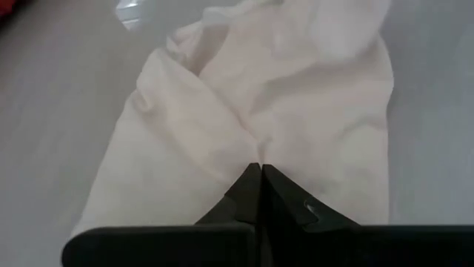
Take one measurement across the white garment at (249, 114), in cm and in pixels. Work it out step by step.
Physical span ≈ 13.0 cm
Edges: (120, 118), (385, 110)
Span in pixels = sqrt((385 - 120)^2 + (118 - 110)^2) = 265 px
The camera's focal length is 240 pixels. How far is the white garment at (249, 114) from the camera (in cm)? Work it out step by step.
Depth = focal length * physical span / span in pixels = 240 * 13.0 / 265 = 11.8 cm
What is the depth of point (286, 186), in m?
0.082
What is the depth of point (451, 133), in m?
0.090
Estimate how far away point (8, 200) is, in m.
0.130
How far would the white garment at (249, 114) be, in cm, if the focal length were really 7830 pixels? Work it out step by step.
Depth = focal length * physical span / span in pixels = 7830 * 13.0 / 265 = 384.1 cm
